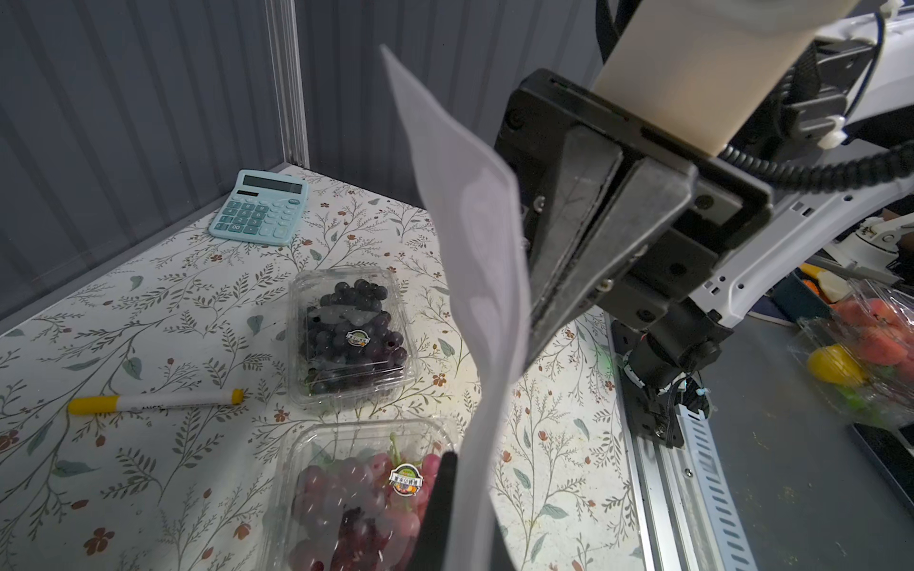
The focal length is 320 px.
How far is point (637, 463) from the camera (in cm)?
39.9
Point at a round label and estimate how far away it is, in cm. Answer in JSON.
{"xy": [404, 474], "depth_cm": 24.8}
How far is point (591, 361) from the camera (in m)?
0.50
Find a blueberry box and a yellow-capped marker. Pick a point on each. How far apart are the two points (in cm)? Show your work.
Blueberry box: at (347, 328), depth ~ 36.4 cm
Yellow-capped marker: at (125, 403), depth ~ 30.9 cm
Offset across the image ~ 20.6 cm
Depth offset = 36.4 - 30.9 = 5.5 cm
Distance = sqrt(offset across the image**2 + depth offset**2) = sqrt(20.6**2 + 5.5**2) = 21.3 cm
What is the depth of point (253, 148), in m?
0.66
